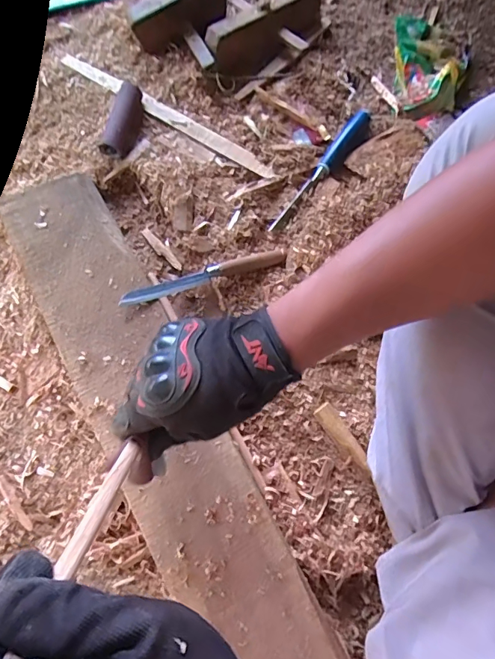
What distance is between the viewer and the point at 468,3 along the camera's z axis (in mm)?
705

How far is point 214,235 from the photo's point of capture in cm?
55.7

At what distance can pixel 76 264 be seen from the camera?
50.8cm

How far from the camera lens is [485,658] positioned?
305 mm

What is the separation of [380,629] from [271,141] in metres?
0.572

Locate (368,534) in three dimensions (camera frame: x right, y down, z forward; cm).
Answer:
(13.4, 22.7, 48.4)

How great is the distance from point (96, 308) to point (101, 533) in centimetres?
25.0

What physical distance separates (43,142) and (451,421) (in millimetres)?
609

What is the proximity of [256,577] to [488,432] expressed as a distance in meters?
0.252

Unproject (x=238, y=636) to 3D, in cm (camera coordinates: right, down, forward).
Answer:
(-0.8, 28.5, 40.5)

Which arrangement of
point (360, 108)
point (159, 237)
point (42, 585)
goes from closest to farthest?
1. point (42, 585)
2. point (159, 237)
3. point (360, 108)

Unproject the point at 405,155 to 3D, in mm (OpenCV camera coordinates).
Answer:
(214, -236, 592)

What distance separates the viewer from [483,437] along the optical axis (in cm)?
37.2

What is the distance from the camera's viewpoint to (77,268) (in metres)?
0.506

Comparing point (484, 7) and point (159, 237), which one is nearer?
point (159, 237)

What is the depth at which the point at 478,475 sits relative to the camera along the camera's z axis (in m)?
0.382

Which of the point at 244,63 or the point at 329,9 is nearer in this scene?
the point at 244,63

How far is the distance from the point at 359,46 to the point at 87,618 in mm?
783

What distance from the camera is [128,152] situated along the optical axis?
0.597m

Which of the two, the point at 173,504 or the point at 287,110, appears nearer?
the point at 173,504

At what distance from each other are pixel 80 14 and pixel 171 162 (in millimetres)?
313

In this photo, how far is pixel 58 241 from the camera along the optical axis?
514 millimetres

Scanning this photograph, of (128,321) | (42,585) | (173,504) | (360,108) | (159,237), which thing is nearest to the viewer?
(42,585)
